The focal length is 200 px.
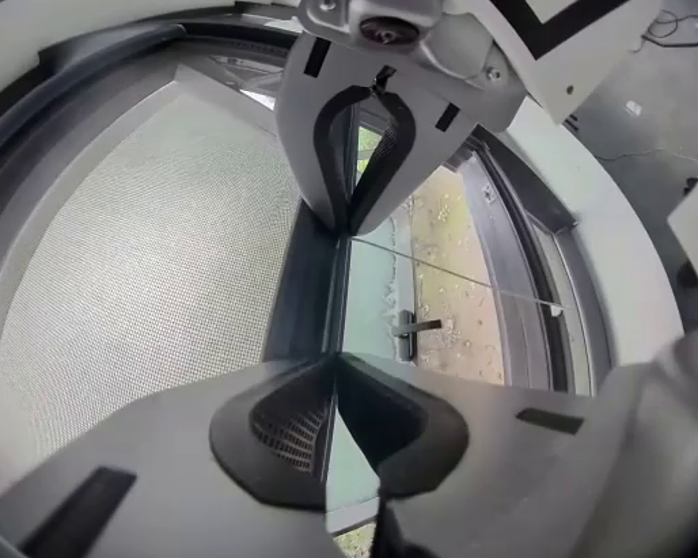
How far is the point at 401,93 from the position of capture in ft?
0.222

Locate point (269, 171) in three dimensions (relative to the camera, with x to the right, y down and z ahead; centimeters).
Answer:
(-17.1, -23.2, 38.7)

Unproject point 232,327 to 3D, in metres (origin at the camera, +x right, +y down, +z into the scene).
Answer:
(-0.170, 0.076, 0.276)

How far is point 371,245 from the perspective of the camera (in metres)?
0.541

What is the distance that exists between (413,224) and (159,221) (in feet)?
2.132

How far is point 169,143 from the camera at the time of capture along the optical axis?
24.3 cm

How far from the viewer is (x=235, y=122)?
351 millimetres

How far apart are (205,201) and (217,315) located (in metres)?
0.193

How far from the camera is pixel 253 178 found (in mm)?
358

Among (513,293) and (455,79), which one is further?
(513,293)

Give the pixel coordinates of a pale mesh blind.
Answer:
(128, 277)

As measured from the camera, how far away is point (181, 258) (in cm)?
24.4

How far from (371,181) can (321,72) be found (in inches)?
2.47

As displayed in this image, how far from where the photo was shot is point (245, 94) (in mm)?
326

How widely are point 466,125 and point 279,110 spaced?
9.0 centimetres

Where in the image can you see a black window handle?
(414, 329)

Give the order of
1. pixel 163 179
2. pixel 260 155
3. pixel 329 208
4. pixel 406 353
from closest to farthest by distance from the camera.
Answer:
pixel 329 208 → pixel 163 179 → pixel 260 155 → pixel 406 353

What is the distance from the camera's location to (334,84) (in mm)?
64

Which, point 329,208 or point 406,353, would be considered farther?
point 406,353
